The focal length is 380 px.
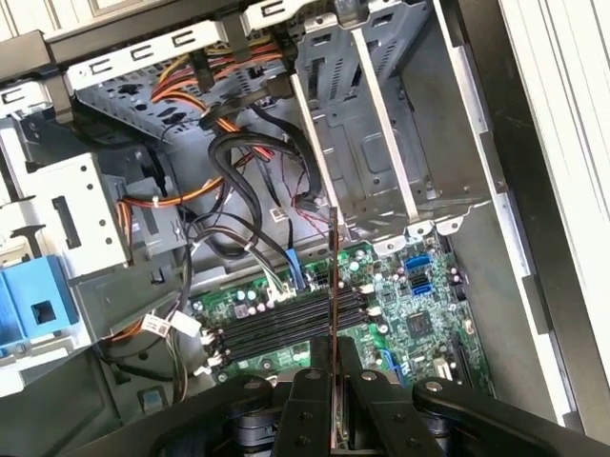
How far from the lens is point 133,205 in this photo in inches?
11.83

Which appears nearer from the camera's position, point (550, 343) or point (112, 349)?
point (550, 343)

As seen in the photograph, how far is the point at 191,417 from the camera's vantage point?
91 millimetres

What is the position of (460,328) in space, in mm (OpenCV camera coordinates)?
(143, 89, 346)

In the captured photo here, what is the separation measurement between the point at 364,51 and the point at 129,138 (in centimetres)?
17.9

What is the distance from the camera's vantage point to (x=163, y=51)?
7.37 inches

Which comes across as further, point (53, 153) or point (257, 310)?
point (257, 310)

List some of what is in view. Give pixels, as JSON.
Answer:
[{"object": "ram", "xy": [334, 287]}]

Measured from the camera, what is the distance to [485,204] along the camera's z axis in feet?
0.66

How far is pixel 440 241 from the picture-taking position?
339 mm

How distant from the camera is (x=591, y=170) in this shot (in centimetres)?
35.3

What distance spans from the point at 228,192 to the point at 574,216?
32.3 centimetres

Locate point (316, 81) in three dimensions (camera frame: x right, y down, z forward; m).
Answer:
(0.008, -0.110, 0.273)

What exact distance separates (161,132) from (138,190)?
5.6 centimetres

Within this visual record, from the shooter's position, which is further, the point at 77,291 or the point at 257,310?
the point at 257,310

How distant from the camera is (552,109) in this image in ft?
1.15

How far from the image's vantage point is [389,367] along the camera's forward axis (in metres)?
0.35

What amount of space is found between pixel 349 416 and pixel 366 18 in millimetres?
189
